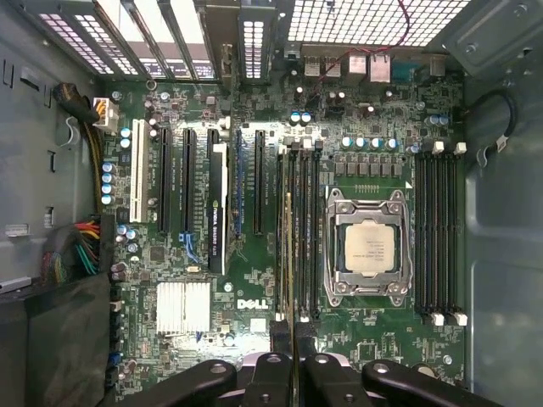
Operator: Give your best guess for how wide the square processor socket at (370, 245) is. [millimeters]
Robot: 44 mm
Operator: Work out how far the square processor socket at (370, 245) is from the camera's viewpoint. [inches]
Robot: 11.4 in
